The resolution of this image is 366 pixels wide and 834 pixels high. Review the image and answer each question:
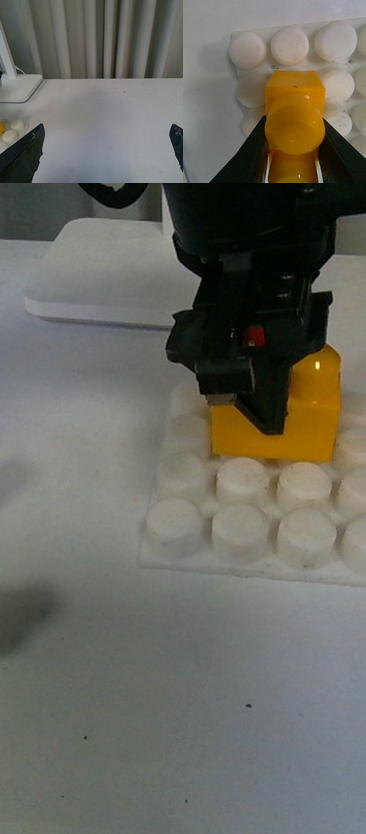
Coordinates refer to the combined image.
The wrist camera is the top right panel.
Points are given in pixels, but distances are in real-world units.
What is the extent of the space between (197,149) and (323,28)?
173mm

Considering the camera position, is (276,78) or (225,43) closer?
(276,78)

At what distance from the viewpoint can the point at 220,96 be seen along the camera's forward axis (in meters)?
0.145

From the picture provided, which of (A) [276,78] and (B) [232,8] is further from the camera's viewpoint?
(B) [232,8]

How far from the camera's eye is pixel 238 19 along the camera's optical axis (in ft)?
0.395

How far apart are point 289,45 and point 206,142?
13.7 cm

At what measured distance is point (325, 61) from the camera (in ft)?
0.376

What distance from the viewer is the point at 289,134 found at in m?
0.067

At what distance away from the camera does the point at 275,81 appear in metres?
0.088

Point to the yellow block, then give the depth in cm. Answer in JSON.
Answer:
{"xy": [295, 114], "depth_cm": 6.6}

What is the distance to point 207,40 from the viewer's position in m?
0.129

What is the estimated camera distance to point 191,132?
163 mm

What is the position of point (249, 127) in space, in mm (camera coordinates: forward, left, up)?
(127, 21, -30)

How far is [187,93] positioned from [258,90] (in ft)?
0.262

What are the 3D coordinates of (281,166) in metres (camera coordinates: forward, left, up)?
(0.071, -0.004, -0.036)

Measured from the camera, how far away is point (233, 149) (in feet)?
0.532

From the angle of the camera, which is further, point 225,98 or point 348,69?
point 225,98

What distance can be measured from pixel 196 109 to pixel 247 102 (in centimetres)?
6.7
